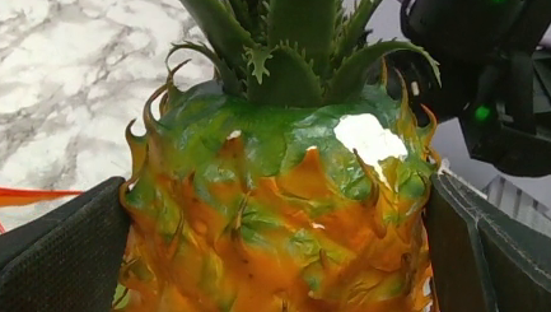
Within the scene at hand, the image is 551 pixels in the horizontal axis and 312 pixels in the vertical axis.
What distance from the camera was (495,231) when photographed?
0.104 m

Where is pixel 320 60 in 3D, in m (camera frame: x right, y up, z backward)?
(0.011, 0.023, -0.129)

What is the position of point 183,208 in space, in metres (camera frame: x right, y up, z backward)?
(-0.021, -0.012, -0.128)

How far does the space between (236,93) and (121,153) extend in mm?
453

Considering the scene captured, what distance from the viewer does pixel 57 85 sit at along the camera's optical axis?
59.1 centimetres

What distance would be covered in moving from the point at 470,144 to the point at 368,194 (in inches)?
9.72

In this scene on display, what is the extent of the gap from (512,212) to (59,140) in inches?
23.73

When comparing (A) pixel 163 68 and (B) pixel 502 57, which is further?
(A) pixel 163 68

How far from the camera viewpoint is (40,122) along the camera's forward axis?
1.804 ft

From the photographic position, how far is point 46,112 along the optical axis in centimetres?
56.1

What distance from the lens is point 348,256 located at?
0.299ft

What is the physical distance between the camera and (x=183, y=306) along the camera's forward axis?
8.6 centimetres

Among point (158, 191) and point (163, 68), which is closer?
point (158, 191)

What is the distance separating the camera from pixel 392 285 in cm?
7.7

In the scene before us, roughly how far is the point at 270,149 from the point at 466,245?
0.152ft

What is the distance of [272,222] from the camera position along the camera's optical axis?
0.390 ft

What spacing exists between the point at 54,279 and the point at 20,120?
48.3cm

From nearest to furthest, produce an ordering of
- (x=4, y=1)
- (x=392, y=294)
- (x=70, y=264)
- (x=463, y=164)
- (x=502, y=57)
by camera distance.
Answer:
(x=392, y=294), (x=70, y=264), (x=502, y=57), (x=4, y=1), (x=463, y=164)

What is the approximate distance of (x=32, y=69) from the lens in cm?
59.1

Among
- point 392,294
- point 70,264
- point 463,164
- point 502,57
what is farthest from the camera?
point 463,164

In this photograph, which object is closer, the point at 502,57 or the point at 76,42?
the point at 502,57

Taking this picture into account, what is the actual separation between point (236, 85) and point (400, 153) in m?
0.044

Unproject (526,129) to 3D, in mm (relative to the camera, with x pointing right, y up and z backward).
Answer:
(152, 16, -326)
